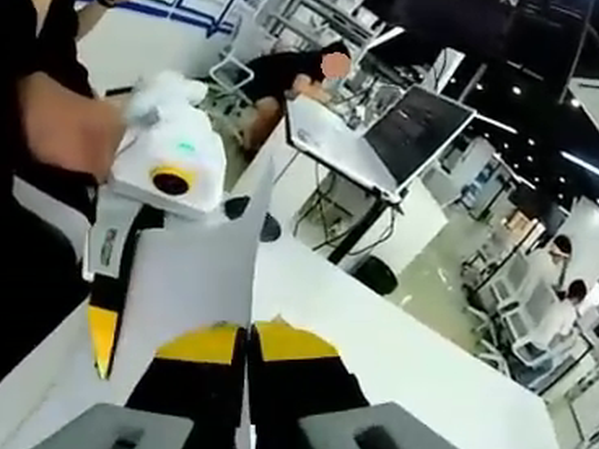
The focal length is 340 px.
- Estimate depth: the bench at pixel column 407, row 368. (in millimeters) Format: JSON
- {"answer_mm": 510}
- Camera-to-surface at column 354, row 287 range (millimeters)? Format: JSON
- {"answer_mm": 609}
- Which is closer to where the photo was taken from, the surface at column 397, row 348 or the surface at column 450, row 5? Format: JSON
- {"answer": "surface at column 397, row 348"}
